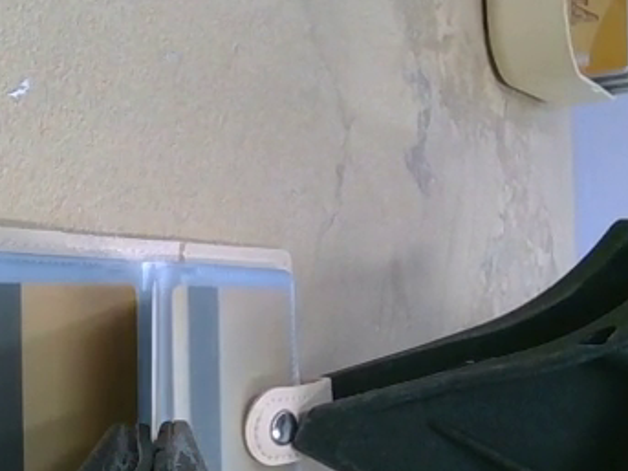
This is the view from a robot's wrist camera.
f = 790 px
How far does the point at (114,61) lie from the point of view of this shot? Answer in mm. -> 188 millimeters.
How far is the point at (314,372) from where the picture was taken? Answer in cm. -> 26.7 centimeters.
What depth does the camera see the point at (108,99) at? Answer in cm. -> 18.5 centimeters.
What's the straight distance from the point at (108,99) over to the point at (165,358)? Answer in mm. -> 64 millimeters.
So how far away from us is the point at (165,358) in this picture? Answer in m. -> 0.189 meters.
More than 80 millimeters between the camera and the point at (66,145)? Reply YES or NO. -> YES.
